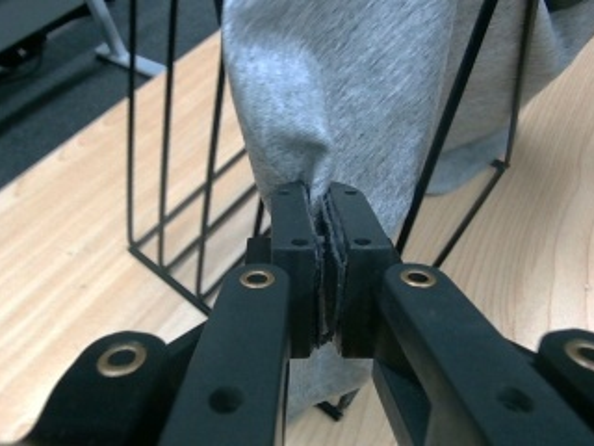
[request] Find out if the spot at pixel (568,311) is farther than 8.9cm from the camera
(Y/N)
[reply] Y.
